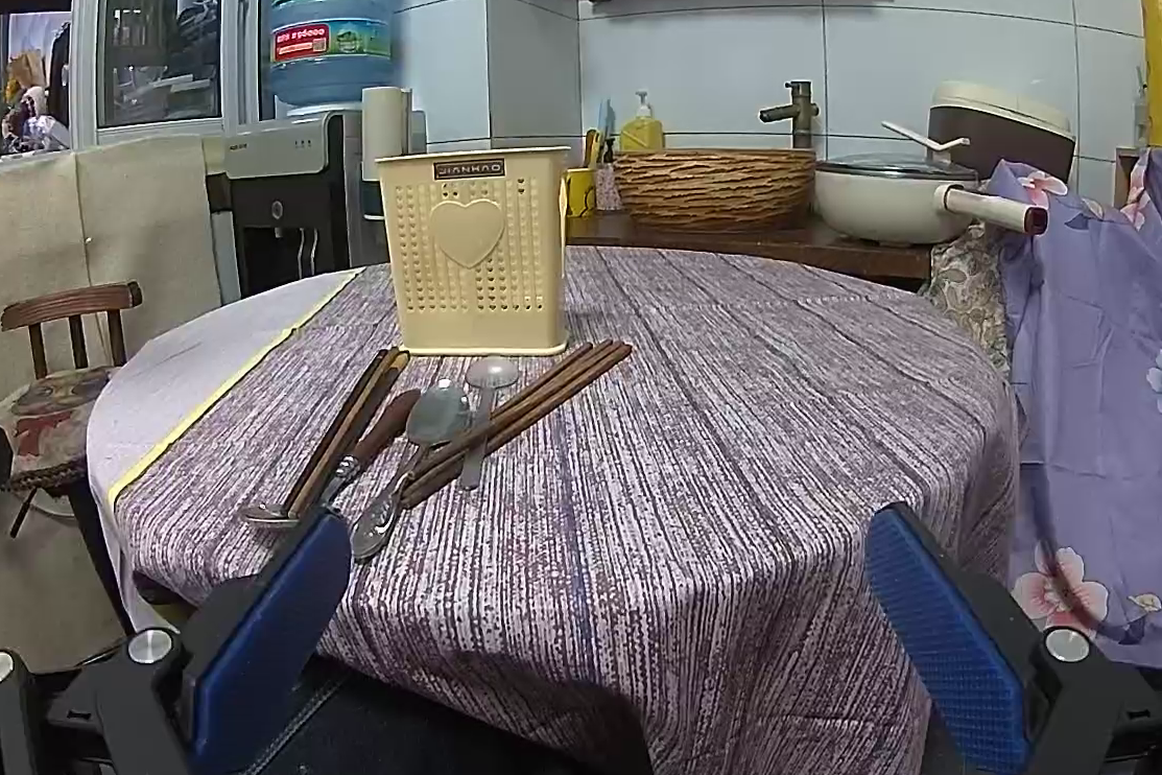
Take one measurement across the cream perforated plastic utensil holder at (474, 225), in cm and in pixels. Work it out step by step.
Actual size ≈ 13.2 cm
Edge pixels: (390, 256), (563, 250)
Size in pixels = √((563 − 390)² + (256 − 250)²) = 173 px
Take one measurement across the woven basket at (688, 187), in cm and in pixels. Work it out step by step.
Actual size ≈ 13.0 cm
Edge pixels: (714, 149), (715, 227)
Size in pixels = √((715 − 714)² + (227 − 149)²) = 78 px
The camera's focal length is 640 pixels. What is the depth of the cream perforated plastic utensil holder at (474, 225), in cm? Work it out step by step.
Distance from the camera = focal length × actual size ÷ size in pixels = 640 × 13.2 ÷ 173 = 48.8 cm
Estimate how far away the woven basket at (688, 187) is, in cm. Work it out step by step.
Distance from the camera = focal length × actual size ÷ size in pixels = 640 × 13.0 ÷ 78 = 106.7 cm
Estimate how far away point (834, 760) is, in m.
0.241
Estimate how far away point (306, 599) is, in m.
0.089
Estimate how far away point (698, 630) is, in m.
0.218
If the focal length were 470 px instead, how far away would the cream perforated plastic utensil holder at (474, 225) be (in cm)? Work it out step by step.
Distance from the camera = focal length × actual size ÷ size in pixels = 470 × 13.2 ÷ 173 = 35.9 cm
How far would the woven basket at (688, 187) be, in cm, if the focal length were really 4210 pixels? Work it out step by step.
Distance from the camera = focal length × actual size ÷ size in pixels = 4210 × 13.0 ÷ 78 = 701.7 cm
